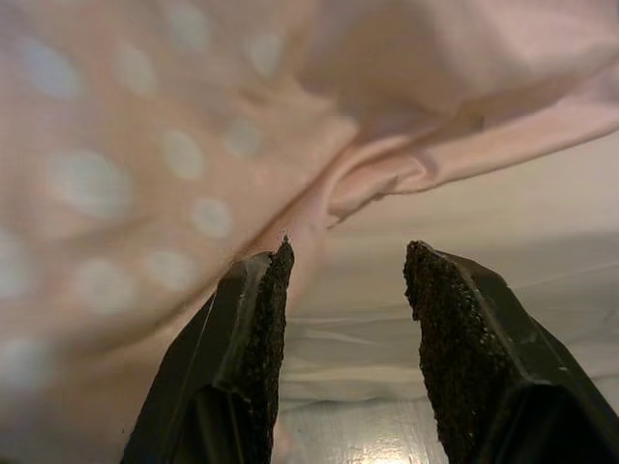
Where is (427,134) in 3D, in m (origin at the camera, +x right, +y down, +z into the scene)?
(0.064, -0.051, 0.214)

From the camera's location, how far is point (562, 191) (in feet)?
0.675

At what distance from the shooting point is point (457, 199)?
20.0 cm

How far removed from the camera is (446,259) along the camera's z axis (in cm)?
8.9

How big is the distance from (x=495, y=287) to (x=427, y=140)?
0.151 metres

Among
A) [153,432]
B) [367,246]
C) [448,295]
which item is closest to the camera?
[153,432]

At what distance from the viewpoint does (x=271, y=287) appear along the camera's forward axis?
82mm

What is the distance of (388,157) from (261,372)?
0.515 ft

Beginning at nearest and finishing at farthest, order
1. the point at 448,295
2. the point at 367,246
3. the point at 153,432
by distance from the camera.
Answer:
the point at 153,432 → the point at 448,295 → the point at 367,246

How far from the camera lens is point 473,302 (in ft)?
0.237

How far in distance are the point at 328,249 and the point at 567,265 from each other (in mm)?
140

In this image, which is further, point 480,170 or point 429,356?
point 480,170

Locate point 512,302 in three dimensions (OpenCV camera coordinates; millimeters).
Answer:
(37, 14, 72)

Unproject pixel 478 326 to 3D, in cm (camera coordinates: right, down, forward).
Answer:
(3.0, 1.7, 6.9)

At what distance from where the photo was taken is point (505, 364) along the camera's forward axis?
6.2cm

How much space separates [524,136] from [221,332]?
214 millimetres

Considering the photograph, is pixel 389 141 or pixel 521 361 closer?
pixel 521 361

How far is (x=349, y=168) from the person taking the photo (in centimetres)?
20.0

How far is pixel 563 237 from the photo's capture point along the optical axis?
20.7 cm

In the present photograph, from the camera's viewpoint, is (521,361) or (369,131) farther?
(369,131)

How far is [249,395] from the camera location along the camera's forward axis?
0.066 meters

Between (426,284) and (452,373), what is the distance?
0.081ft
